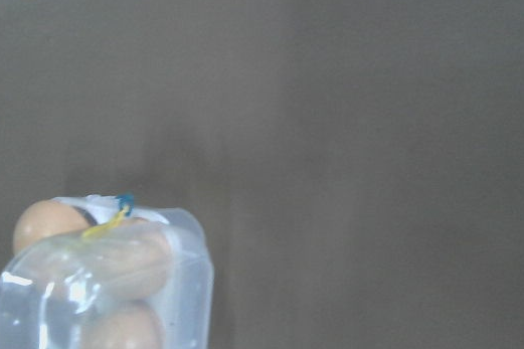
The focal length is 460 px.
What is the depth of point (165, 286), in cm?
25.2
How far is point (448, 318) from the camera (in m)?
0.23
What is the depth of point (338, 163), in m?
0.25
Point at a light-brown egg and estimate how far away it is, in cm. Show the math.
Location: (44, 219)
Endpoints: (13, 233), (76, 209)
Size in the image = sqrt((76 - 13)^2 + (233 - 209)^2) = 67 px
True size ≈ 4.2 cm
Distance = focal length * true size / size in the image = 460 * 4.2 / 67 = 28.8 cm
